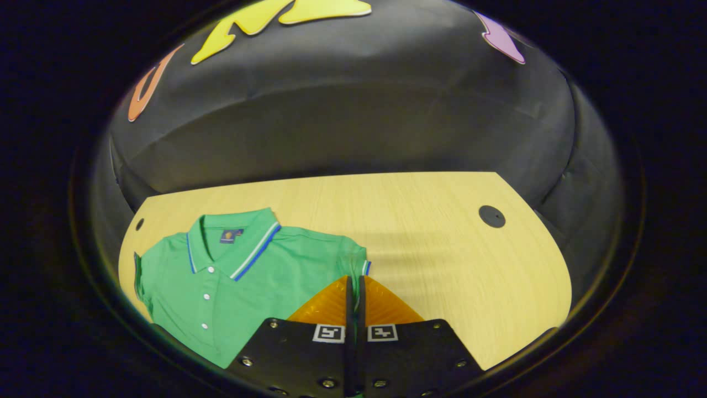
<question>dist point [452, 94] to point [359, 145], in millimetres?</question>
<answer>204 millimetres</answer>
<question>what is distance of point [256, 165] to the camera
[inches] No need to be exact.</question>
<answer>12 inches</answer>
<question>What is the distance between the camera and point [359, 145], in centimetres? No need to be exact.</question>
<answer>30 centimetres</answer>
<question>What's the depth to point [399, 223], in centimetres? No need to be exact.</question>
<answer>24 centimetres</answer>
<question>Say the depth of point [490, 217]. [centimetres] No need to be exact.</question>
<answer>23 centimetres</answer>
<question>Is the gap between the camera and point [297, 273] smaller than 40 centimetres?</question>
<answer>yep</answer>
